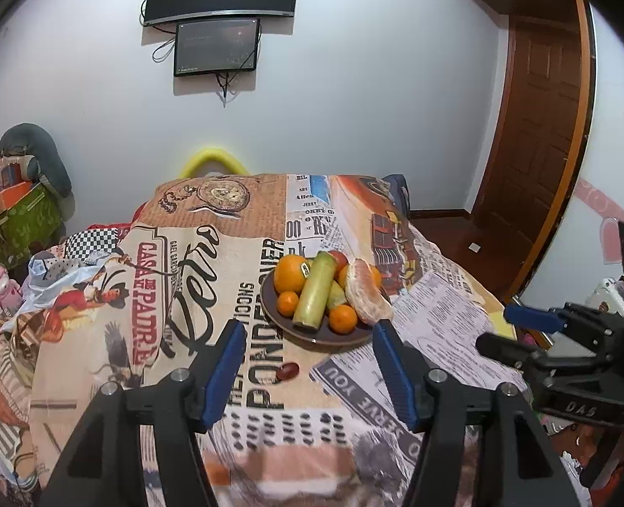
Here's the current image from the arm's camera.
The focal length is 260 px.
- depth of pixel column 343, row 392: 26 cm
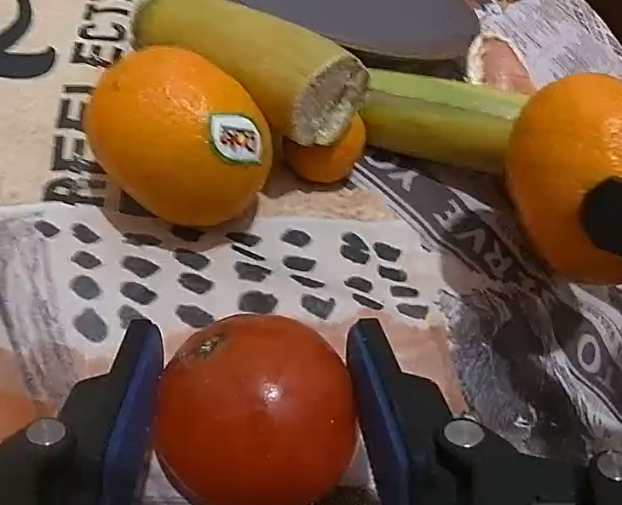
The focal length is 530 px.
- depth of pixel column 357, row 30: 27 cm
